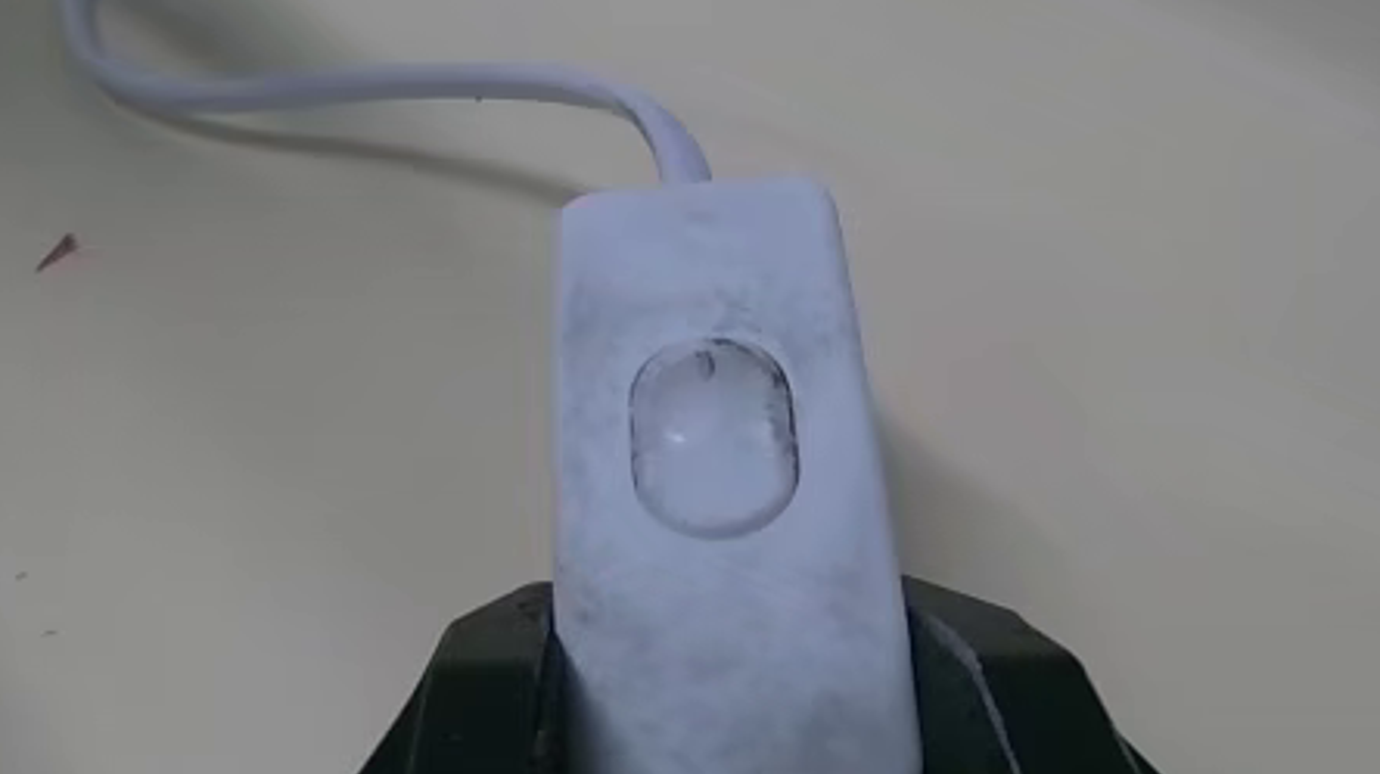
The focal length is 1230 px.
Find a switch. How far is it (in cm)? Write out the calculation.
Location: (722, 508)
Opposite edges: (631, 444), (795, 435)
Size in the image = √((795 - 631)² + (444 - 435)²) = 164 px
Physical size ≈ 1.2 cm
Depth = focal length · physical size / size in the image = 1230 · 1.2 / 164 = 9.0 cm
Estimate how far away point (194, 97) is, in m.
0.177
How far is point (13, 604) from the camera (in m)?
0.138
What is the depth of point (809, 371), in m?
0.092
